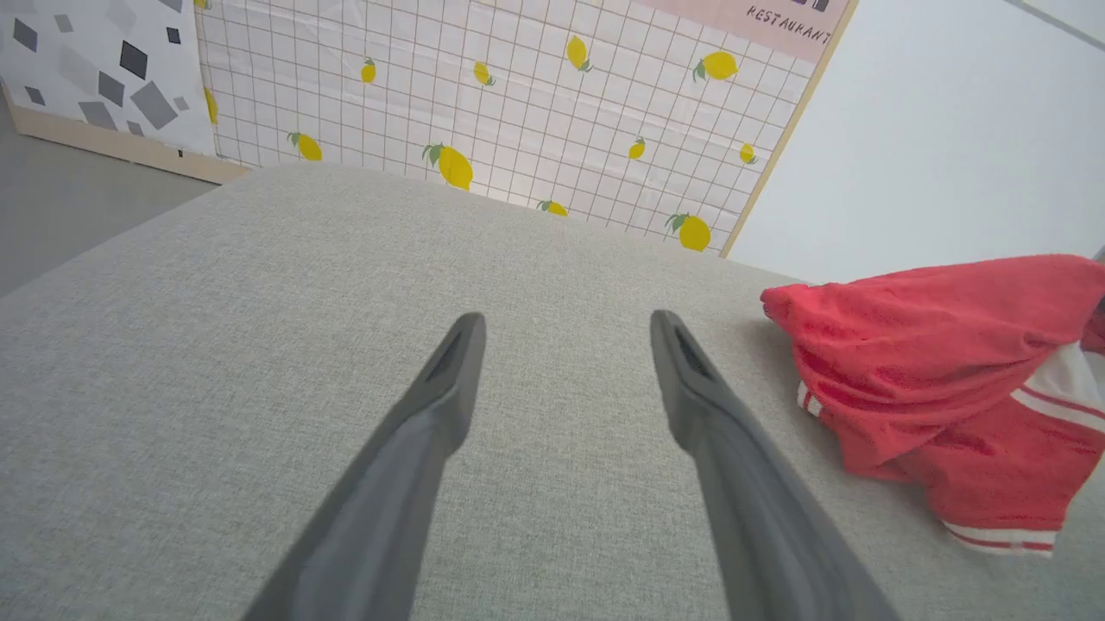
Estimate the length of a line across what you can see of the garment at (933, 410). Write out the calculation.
Physical size ≈ 15.0 cm
Edge pixels: (933, 267), (933, 510)
Size in pixels = 510 − 267 = 243 px
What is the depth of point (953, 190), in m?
1.041
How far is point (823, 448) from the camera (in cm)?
25.9
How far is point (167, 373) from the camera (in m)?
0.201
